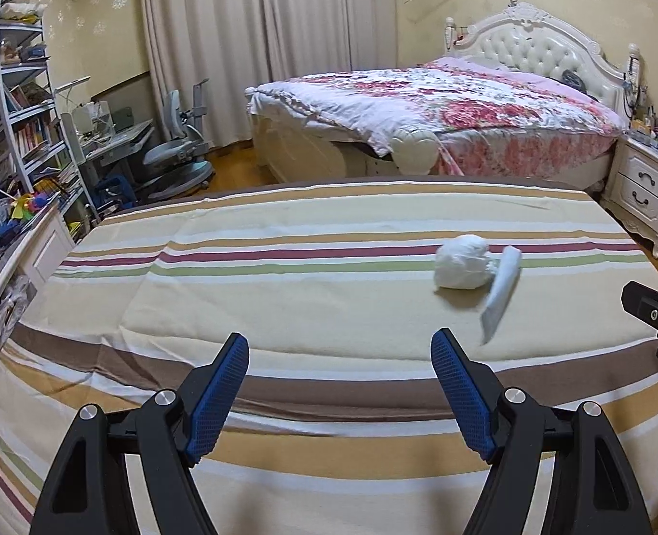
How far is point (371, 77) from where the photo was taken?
1.196 m

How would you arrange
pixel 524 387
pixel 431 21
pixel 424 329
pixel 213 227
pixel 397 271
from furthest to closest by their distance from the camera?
pixel 431 21 → pixel 213 227 → pixel 397 271 → pixel 424 329 → pixel 524 387

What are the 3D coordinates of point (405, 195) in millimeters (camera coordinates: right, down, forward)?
(84, -79, 312)

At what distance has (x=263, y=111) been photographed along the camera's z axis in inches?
57.83

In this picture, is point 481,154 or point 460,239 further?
point 481,154

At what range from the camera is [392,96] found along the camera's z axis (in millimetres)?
735

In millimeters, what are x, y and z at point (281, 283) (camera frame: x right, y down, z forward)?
(-37, 13, 229)

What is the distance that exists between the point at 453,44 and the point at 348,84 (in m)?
2.057

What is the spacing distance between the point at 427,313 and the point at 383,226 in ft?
0.360

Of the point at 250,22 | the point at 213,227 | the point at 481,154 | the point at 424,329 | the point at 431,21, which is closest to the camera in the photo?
the point at 424,329

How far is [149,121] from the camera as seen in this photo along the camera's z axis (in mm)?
1905

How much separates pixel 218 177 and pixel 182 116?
58.3cm

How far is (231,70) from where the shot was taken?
2093mm

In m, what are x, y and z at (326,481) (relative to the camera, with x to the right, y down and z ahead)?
(-0.002, 0.105, 0.117)

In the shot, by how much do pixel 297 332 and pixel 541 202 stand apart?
306 millimetres

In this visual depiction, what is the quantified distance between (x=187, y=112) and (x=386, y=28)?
2.205 metres

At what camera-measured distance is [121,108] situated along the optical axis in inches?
73.94

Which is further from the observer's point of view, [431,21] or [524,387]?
[431,21]

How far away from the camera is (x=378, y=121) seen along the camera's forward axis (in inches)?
22.41

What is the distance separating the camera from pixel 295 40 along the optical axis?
2111 millimetres

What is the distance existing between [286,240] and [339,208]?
0.232ft

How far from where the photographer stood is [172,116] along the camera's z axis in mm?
1627

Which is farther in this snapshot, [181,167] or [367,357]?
[181,167]
